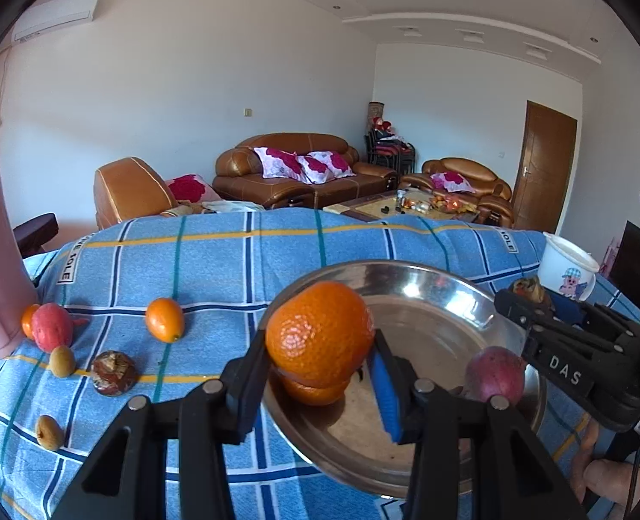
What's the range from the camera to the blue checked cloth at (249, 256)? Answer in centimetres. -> Roughly 26.4 centimetres from the viewpoint.
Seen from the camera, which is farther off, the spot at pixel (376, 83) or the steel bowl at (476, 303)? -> Farther: the spot at pixel (376, 83)
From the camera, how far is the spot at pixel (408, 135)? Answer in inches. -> I'd say 149.9 inches.
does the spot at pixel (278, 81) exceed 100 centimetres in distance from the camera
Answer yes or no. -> Yes.
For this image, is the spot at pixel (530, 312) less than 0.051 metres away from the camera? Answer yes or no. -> No.
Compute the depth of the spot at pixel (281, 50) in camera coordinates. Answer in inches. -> The depth is 91.5 inches.
